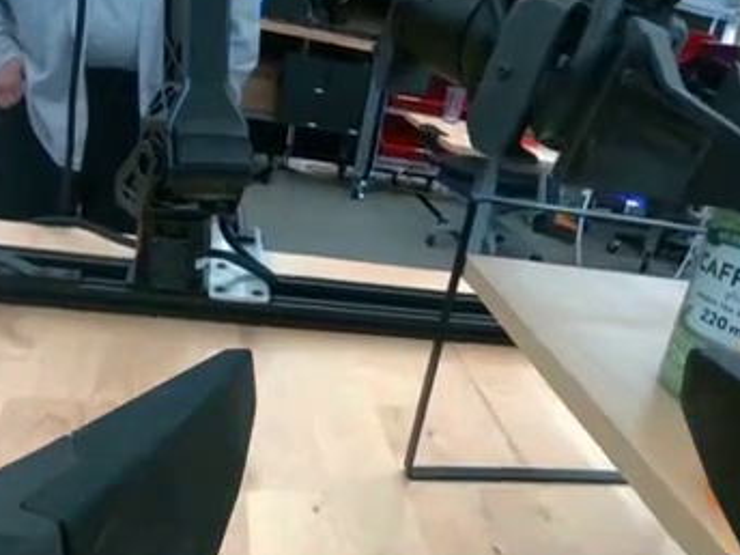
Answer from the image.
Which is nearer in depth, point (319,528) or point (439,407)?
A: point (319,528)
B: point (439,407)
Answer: A
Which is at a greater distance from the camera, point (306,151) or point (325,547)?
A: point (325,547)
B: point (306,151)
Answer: B
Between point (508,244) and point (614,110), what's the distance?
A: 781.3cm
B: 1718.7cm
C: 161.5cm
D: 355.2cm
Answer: D
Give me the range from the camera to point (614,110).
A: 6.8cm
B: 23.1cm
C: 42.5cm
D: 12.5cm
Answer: B
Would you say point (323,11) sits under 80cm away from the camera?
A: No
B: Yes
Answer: B
